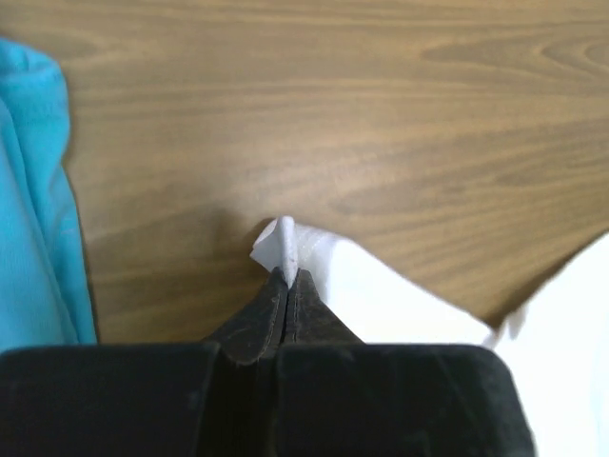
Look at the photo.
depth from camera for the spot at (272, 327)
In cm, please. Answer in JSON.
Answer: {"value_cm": 8.9}
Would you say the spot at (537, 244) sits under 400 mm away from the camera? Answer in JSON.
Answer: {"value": true}
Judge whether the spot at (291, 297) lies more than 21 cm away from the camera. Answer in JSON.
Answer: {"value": false}
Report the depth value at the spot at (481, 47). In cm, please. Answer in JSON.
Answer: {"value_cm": 20.5}
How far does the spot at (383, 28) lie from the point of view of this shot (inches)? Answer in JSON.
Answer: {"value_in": 6.9}
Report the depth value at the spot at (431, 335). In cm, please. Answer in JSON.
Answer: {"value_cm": 19.9}
